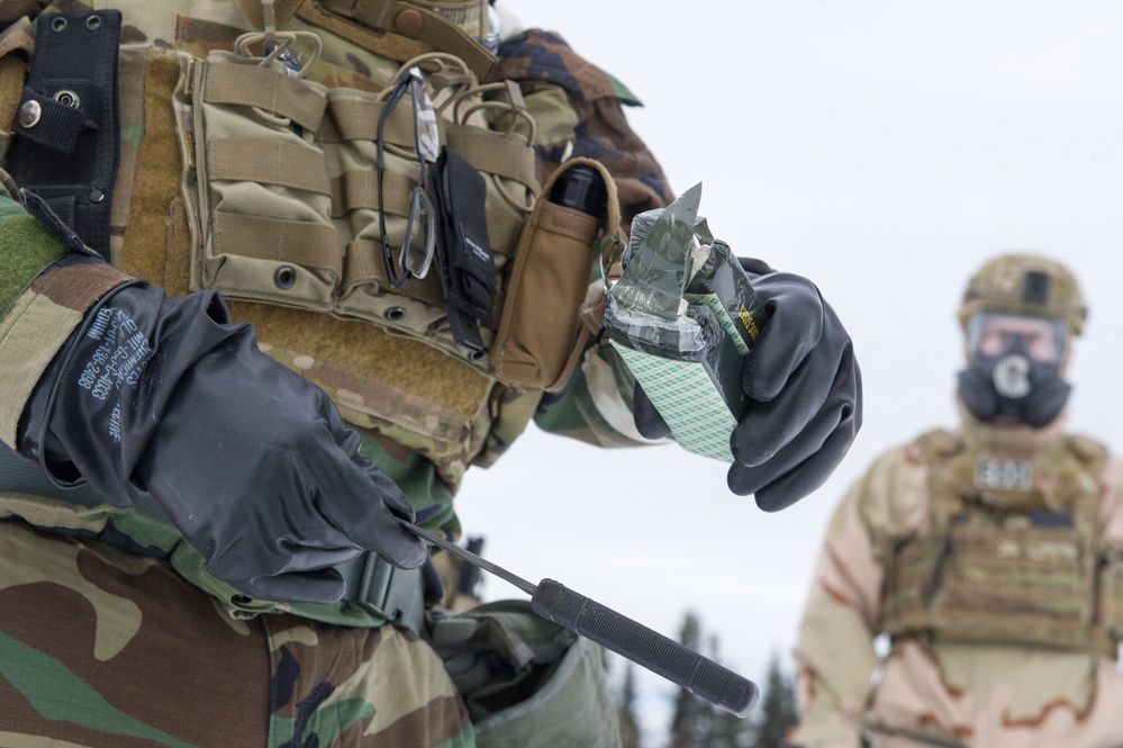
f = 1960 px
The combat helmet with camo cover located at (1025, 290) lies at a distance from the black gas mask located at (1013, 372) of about 0.2 m.
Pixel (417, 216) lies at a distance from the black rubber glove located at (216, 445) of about 0.3 m.
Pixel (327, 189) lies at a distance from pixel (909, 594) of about 2.3 m.
